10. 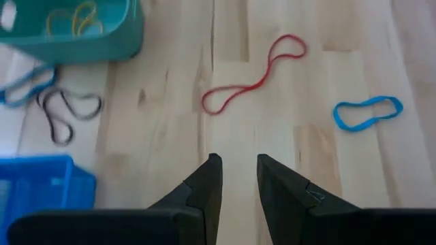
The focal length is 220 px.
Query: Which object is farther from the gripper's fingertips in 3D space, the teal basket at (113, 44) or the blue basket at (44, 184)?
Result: blue basket
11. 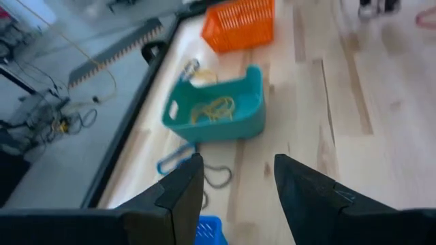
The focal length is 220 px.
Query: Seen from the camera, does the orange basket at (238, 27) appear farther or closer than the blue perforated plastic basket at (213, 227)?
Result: farther
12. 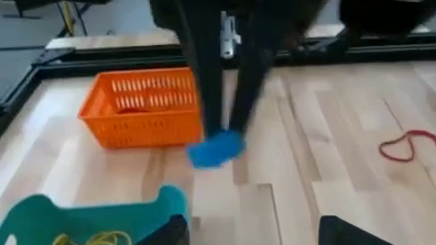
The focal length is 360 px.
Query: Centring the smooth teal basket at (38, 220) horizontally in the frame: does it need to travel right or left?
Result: right
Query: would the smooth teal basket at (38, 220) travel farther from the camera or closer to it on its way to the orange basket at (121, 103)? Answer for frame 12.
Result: farther
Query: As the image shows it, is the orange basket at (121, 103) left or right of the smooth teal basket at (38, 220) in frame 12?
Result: right
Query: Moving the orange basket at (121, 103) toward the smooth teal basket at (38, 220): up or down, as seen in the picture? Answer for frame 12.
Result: down
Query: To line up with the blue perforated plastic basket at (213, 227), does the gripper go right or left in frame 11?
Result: left
